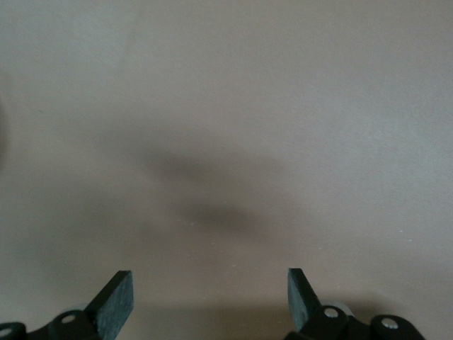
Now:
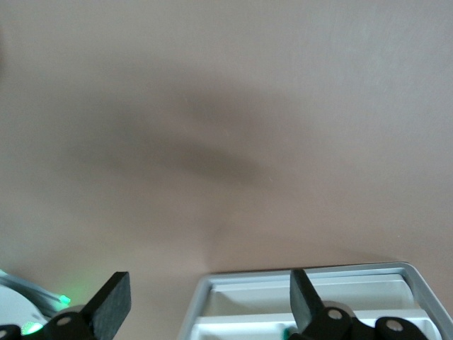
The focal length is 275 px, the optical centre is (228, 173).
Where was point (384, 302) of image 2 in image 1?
out of view
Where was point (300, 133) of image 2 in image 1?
[316, 276]
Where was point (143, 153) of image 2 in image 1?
[134, 273]
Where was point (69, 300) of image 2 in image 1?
out of view
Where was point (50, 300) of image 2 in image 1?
out of view
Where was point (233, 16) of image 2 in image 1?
[253, 150]
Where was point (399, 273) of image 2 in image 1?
out of view
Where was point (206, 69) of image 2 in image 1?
[218, 196]
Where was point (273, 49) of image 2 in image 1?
[292, 187]
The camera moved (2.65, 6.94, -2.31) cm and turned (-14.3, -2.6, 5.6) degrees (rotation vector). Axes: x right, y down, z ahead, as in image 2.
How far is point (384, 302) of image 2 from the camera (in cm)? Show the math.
Same point in image 1: out of view, so can't triangulate
Depth by eye ~ 33.3 cm
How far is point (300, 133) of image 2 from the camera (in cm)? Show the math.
Same point in image 1: (316, 276)
Lens distortion: small
Without the rotation = (316, 276) rotated by (14.3, 2.6, -5.6) degrees = (331, 195)
Shift in y = 195 - 133 = 62 px
Pixels from centre = 195 - 173 = 22 px
Depth = (focal length * move down - pixels from centre * move ahead) / shift = (275 * 6.94 - 22 * (-2.31)) / 62 = (1908.5 - (-50.82)) / 62 = 1959.32 / 62 = 31.6 cm
